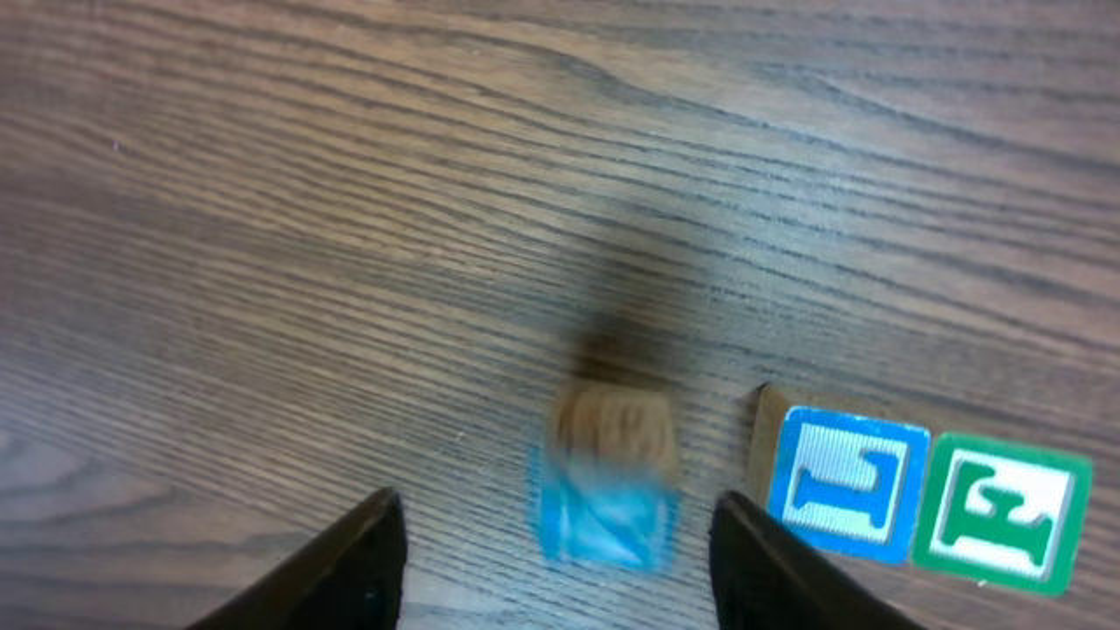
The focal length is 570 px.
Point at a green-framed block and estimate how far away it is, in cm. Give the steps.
Pixel: (1005, 501)
Endpoints: (987, 580), (1017, 445)
Apparent span = √((1017 − 987)² + (580 − 445)²) = 138 px
Real span ≈ 2.9 cm
Depth = focal length × real span / apparent span = 570 × 2.9 / 138 = 12.0 cm
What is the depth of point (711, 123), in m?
0.151
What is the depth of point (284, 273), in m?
0.175
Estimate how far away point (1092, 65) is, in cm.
13.5
